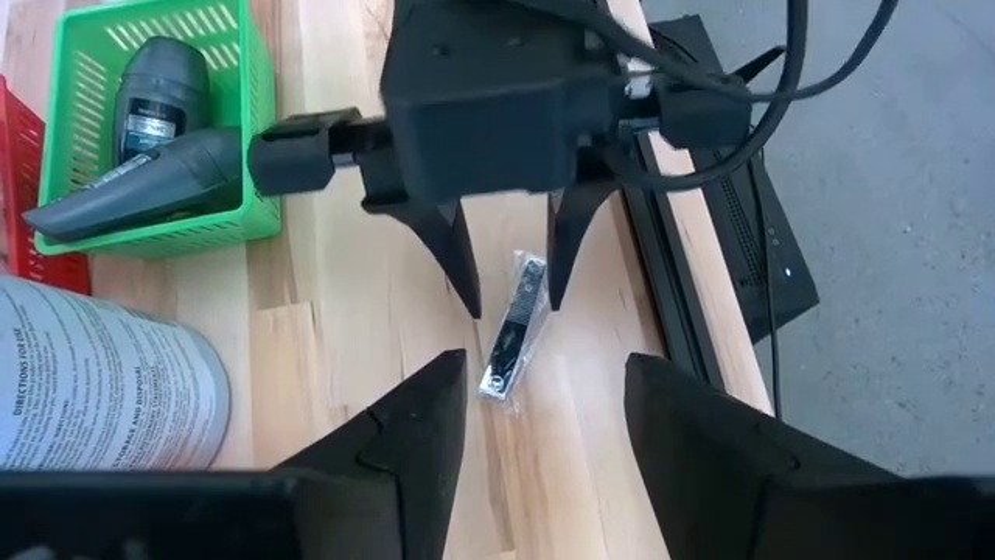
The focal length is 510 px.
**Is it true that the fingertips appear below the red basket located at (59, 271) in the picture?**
Yes.

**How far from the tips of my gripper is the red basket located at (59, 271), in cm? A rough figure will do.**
31 centimetres.

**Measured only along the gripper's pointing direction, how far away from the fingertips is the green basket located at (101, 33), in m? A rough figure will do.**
0.24 metres.

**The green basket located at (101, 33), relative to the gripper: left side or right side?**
Left.

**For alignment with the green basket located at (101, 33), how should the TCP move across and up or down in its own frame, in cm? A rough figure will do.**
Left: 25 centimetres, then up: 9 centimetres.

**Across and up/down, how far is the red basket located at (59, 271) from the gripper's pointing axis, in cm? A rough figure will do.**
Left: 26 centimetres, then down: 4 centimetres.

